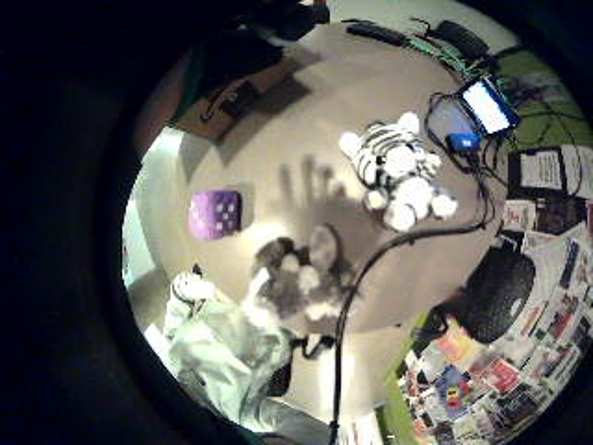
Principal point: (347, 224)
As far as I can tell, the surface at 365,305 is 22.8 centimetres from the camera.
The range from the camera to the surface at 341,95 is 20.7 centimetres.
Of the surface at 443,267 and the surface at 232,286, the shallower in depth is the surface at 232,286.
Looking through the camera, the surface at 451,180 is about 23.8 centimetres away.
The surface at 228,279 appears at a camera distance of 20.0 centimetres.
